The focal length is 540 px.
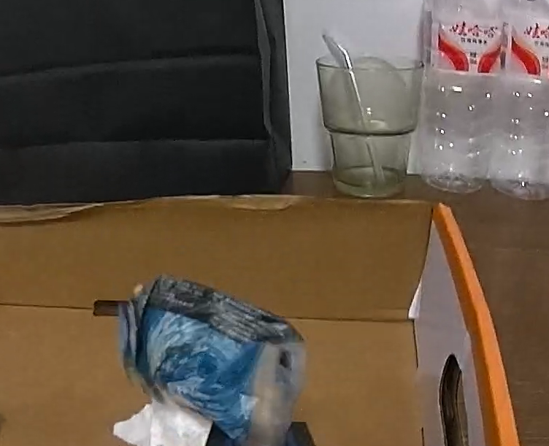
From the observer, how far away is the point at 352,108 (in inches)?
16.89

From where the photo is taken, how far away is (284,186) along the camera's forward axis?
1.568 feet

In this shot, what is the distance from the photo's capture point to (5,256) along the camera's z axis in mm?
305

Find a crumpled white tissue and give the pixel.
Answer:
(183, 437)

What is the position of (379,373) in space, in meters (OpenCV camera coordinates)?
(0.052, 0.072, 0.254)

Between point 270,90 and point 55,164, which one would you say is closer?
point 270,90

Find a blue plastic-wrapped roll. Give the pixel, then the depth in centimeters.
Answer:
[212,360], 13.1 centimeters

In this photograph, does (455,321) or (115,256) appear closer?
(455,321)

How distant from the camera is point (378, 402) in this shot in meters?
0.237

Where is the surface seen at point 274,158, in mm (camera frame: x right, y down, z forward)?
(0, -48, 401)

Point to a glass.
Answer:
[366, 123]

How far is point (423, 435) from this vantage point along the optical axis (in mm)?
213

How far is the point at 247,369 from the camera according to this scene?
129 millimetres

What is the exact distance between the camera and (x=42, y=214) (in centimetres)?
28.9

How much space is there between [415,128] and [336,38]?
110mm

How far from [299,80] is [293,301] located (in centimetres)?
25.8

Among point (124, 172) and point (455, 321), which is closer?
point (455, 321)

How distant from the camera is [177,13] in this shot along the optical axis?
1.172ft

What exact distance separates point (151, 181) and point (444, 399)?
289 mm

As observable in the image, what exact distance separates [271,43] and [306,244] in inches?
7.51
